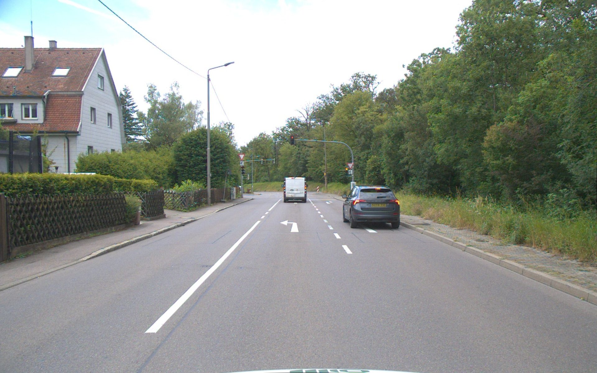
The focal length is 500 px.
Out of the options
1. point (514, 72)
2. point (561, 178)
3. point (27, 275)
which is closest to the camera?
point (27, 275)

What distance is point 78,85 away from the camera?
1516 inches

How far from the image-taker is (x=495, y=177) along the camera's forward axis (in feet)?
89.7

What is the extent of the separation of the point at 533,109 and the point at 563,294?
58.5 ft

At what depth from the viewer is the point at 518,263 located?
919 cm

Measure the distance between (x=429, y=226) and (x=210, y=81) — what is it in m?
20.7

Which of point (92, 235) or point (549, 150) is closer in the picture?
point (92, 235)

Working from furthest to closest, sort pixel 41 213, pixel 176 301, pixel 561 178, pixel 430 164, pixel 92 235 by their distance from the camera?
pixel 430 164 → pixel 561 178 → pixel 92 235 → pixel 41 213 → pixel 176 301

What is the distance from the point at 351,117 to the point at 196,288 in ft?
206

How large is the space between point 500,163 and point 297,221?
964cm

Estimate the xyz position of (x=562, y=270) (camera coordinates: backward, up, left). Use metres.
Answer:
(-8.61, -1.42, -4.44)

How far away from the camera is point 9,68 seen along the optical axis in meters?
40.0

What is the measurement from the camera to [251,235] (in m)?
15.1

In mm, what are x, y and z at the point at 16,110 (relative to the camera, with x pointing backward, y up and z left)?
(-36854, 5082, 21039)

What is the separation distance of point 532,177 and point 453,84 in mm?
6683

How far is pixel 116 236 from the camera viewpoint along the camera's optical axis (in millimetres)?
15030

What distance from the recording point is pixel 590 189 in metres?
19.3

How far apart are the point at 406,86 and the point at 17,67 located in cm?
3444

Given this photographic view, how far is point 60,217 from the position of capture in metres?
12.8

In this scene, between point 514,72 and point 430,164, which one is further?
point 430,164

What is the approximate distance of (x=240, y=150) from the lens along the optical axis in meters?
55.1

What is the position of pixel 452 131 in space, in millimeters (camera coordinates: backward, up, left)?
(-29154, 2845, -8677)

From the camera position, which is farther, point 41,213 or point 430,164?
point 430,164
